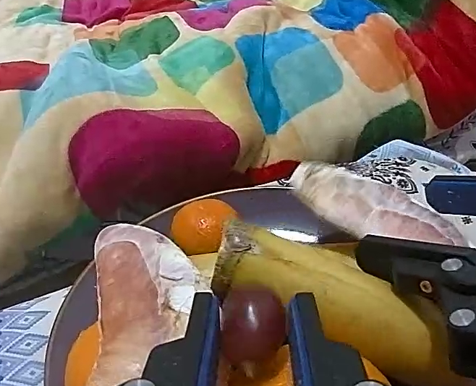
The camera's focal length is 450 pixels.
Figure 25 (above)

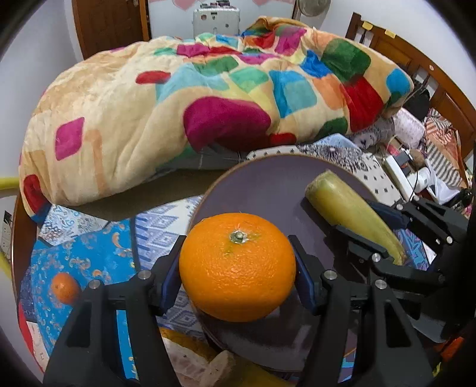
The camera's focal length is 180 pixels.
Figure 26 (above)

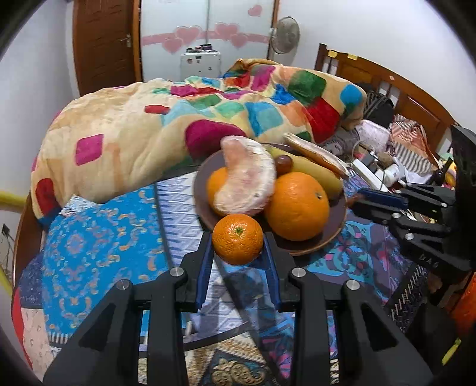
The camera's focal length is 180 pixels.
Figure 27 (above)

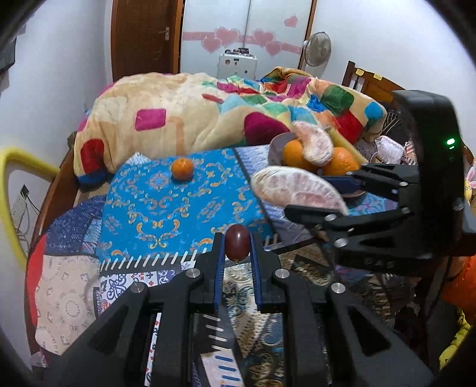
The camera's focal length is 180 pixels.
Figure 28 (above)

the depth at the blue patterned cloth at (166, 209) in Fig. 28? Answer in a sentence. The blue patterned cloth at (166, 209) in Fig. 28 is at a depth of 0.216 m.
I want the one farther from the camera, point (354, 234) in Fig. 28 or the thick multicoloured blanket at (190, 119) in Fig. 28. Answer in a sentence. Of point (354, 234) in Fig. 28 and the thick multicoloured blanket at (190, 119) in Fig. 28, the one sitting further away is the thick multicoloured blanket at (190, 119) in Fig. 28.
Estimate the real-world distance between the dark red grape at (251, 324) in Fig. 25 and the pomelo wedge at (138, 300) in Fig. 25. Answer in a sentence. The real-world distance between the dark red grape at (251, 324) in Fig. 25 and the pomelo wedge at (138, 300) in Fig. 25 is approximately 0.038 m.
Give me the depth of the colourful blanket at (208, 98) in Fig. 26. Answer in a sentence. The colourful blanket at (208, 98) in Fig. 26 lies at roughly 0.255 m from the camera.
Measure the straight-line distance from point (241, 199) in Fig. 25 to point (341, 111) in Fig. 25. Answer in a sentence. The distance from point (241, 199) in Fig. 25 to point (341, 111) in Fig. 25 is 0.257 m.
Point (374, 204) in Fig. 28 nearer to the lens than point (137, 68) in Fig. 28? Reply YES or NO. YES.
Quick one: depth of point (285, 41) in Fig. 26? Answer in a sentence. By my estimate, point (285, 41) in Fig. 26 is 0.513 m from the camera.
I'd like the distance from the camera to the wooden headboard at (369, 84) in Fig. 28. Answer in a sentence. The image puts the wooden headboard at (369, 84) in Fig. 28 at a depth of 1.066 m.
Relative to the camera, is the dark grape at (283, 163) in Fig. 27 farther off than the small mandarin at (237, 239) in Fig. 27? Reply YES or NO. YES.
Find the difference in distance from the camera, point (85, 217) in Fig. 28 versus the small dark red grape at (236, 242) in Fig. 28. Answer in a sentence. Relative to the small dark red grape at (236, 242) in Fig. 28, point (85, 217) in Fig. 28 is further back by 0.198 m.
